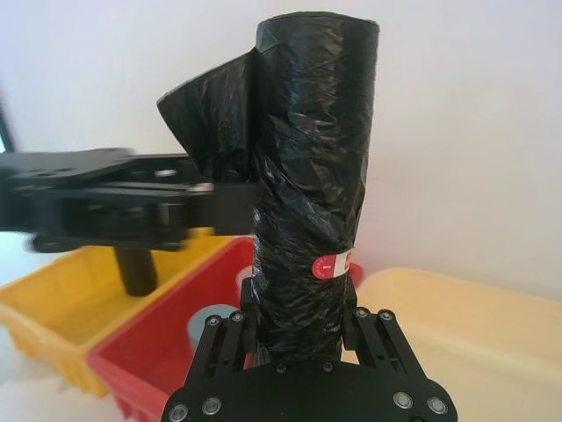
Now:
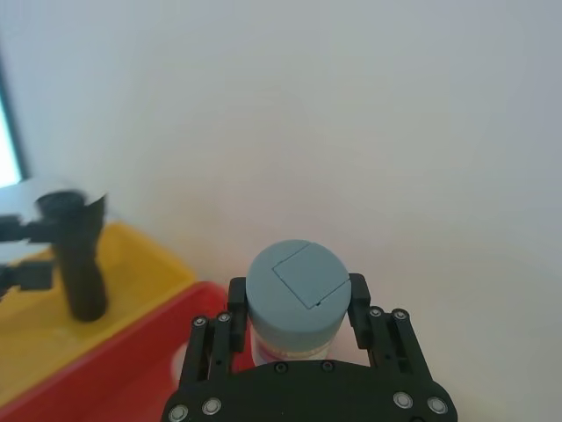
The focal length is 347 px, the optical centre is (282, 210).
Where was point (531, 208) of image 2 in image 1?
[453, 143]
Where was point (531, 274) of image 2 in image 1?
[466, 190]
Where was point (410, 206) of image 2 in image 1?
[375, 167]
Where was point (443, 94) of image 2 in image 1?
[379, 81]
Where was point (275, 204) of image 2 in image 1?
hidden
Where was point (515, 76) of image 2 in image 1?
[420, 60]
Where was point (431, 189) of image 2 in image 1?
[386, 149]
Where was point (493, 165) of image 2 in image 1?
[423, 120]
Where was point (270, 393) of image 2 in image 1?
on the gripper
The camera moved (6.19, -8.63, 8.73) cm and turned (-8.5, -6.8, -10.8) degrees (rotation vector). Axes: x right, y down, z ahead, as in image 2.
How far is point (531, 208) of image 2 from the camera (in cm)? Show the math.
Match in image 1: (453, 143)
Lens distortion: small
Corrected for the turn = (453, 143) rotated by (8.5, 6.8, 10.8) degrees = (531, 123)
Shift in y = 123 - 208 = -85 px
Pixels from centre = 123 - 210 = -87 px
Depth = (focal length * move down - pixels from centre * move ahead) / shift = (347 * (-8.63) - (-87) * 8.73) / (-85) = (-2994.61 - (-759.51)) / (-85) = -2235.1 / (-85) = 26.3 cm
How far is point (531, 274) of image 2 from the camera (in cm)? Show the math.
Match in image 1: (466, 190)
Lens distortion: small
Corrected for the turn = (466, 190) rotated by (8.5, 6.8, 10.8) degrees = (531, 177)
Shift in y = 177 - 274 = -97 px
Pixels from centre = 177 - 210 = -33 px
Depth = (focal length * move down - pixels from centre * move ahead) / shift = (347 * (-8.63) - (-33) * 8.73) / (-97) = (-2994.61 - (-288.09)) / (-97) = -2706.52 / (-97) = 27.9 cm
